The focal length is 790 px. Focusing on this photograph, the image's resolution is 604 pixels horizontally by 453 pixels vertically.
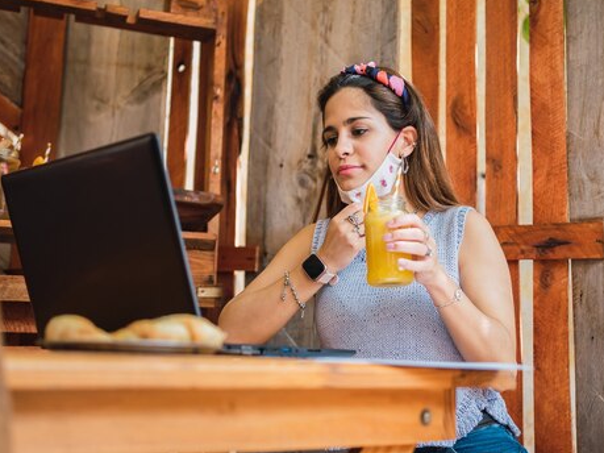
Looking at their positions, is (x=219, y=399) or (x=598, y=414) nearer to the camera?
(x=219, y=399)

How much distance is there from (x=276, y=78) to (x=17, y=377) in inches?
95.0

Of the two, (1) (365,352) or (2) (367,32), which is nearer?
(1) (365,352)

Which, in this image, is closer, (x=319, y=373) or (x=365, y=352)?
(x=319, y=373)

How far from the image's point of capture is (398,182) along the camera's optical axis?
2.06 metres

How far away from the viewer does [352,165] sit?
204 centimetres

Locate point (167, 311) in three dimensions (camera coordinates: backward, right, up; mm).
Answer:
(-1124, -189, -119)

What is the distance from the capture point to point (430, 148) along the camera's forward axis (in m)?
2.20

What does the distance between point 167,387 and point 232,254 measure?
2137 millimetres

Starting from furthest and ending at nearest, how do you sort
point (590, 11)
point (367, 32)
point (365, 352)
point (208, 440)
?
point (367, 32) → point (590, 11) → point (365, 352) → point (208, 440)

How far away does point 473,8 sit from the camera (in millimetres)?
2545

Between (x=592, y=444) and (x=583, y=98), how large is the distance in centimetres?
99

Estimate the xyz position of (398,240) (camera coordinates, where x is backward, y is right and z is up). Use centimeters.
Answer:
(-131, 16, -2)

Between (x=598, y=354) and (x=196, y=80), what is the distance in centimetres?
192

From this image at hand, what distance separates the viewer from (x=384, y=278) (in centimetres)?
142

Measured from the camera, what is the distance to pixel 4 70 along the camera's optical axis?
3598 mm

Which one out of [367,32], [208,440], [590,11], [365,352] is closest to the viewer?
[208,440]

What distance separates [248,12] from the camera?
10.3 ft

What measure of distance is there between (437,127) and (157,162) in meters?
1.64

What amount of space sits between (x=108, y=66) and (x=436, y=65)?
1.65 meters

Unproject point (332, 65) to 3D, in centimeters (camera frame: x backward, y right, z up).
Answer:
(-288, 11, 59)

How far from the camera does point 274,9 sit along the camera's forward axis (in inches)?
121

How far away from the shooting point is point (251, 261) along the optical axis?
9.47 ft
